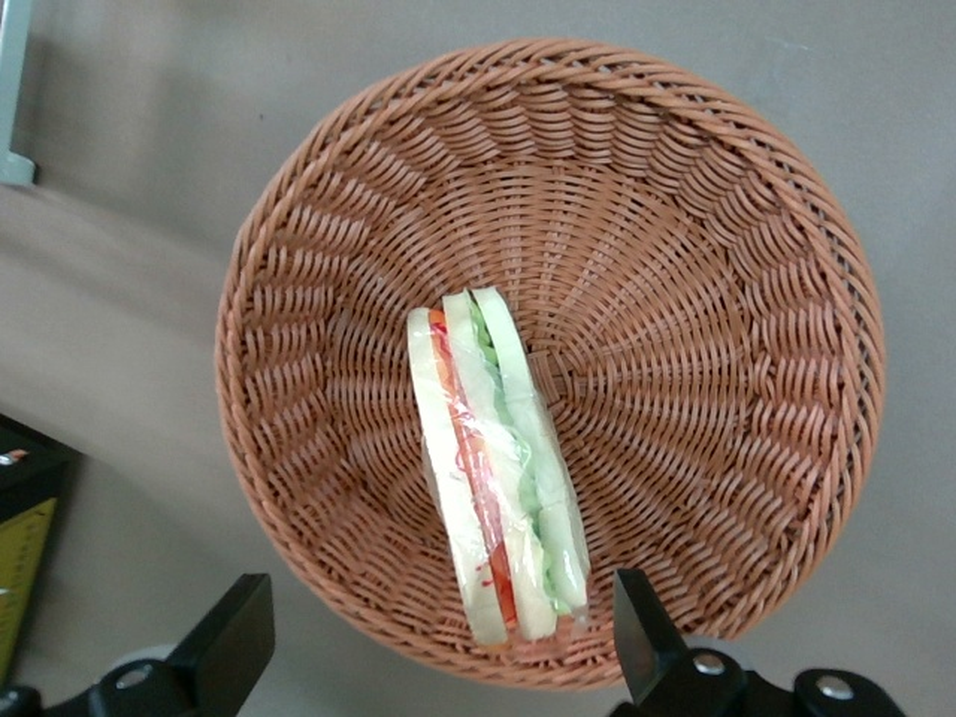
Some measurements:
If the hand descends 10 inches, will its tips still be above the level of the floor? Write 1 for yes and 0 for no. 0.
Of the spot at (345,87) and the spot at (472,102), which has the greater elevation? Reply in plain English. Of the spot at (345,87) and the spot at (472,102), the spot at (472,102) is higher.
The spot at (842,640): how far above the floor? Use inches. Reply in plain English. Measured up from the floor, the spot at (842,640) is at 0.0 inches.
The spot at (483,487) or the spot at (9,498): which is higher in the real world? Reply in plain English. Of the spot at (483,487) and the spot at (9,498), the spot at (483,487) is higher.
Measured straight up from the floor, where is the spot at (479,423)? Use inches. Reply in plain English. Relative to the floor, the height of the spot at (479,423) is 3.1 inches.
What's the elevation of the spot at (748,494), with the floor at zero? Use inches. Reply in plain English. Relative to the floor, the height of the spot at (748,494) is 1.0 inches.
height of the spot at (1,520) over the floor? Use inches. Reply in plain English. Measured up from the floor, the spot at (1,520) is at 1.8 inches.
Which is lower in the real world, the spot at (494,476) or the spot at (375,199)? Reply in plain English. Of the spot at (494,476) and the spot at (375,199), the spot at (375,199) is lower.
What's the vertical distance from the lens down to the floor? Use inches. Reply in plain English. The lens's height over the floor is 12.0 inches.
